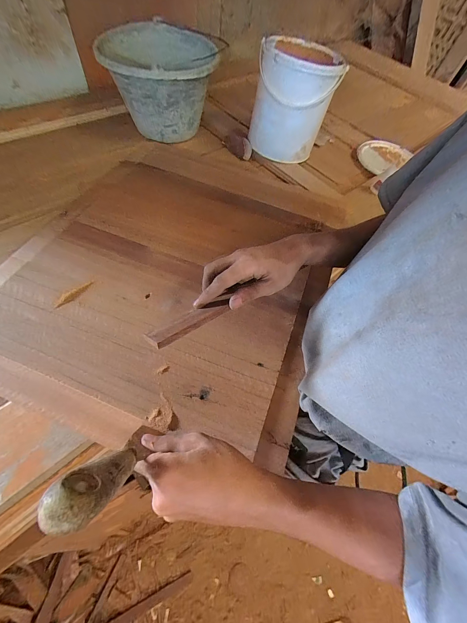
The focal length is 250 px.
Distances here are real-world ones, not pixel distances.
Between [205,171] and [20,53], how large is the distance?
679mm

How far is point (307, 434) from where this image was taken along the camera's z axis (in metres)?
0.368

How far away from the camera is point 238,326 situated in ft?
1.262

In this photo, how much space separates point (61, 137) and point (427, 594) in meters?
0.971

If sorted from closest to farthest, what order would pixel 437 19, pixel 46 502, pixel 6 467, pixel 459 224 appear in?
1. pixel 46 502
2. pixel 459 224
3. pixel 6 467
4. pixel 437 19

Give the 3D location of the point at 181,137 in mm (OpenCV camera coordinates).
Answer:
(-136, -456, 656)

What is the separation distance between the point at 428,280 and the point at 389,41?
6.615ft

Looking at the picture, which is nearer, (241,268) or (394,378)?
(394,378)

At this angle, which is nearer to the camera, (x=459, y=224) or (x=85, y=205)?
(x=459, y=224)

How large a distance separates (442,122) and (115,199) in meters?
1.204

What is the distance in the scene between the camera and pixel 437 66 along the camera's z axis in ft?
4.592

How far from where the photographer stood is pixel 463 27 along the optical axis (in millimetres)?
1287

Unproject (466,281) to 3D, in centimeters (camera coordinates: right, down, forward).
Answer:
(15.9, -2.1, 17.1)

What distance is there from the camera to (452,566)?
0.663 ft

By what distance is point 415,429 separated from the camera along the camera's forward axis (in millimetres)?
210

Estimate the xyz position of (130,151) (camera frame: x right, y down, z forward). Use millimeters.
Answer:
(-249, -385, 603)

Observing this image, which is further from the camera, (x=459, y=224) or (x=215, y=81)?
(x=215, y=81)

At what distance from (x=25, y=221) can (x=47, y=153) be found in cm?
24.7

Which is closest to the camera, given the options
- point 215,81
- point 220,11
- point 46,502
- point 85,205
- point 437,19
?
point 46,502

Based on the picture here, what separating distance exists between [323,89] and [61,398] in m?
0.740

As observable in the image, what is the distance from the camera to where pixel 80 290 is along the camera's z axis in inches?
15.27

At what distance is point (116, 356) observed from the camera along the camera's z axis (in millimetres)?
344

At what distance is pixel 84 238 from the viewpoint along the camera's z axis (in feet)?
1.445
